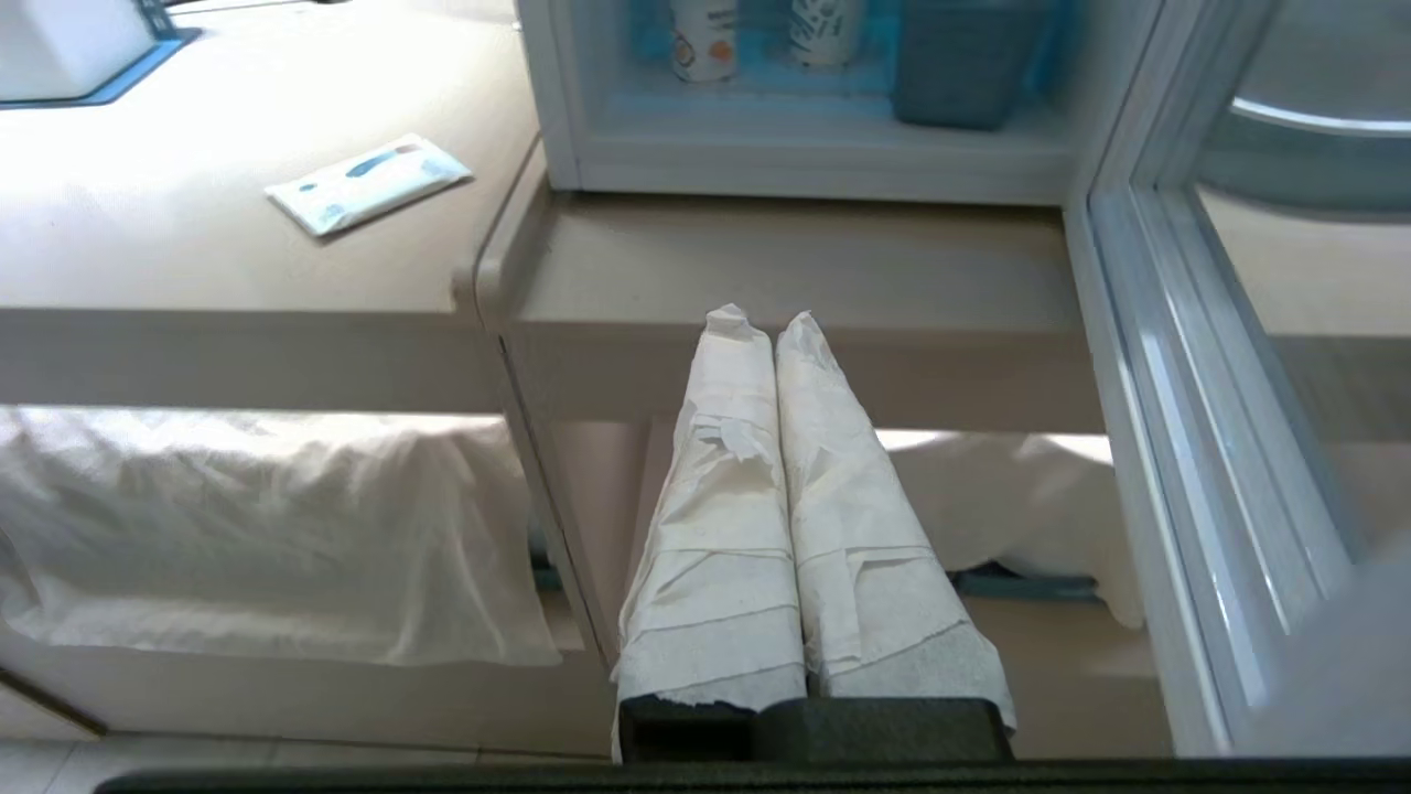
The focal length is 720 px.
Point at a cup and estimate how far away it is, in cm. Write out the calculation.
Location: (702, 39)
Endpoints: (674, 41), (735, 41)
Size in pixels = 735 − 674 = 61 px
True size ≈ 4.3 cm
Distance = focal length × true size ÷ size in pixels = 720 × 4.3 ÷ 61 = 50.8 cm
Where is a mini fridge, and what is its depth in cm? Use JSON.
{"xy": [816, 167], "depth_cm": 47.2}
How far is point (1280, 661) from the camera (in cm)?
20.2
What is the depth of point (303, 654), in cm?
83.2
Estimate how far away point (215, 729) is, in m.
1.089
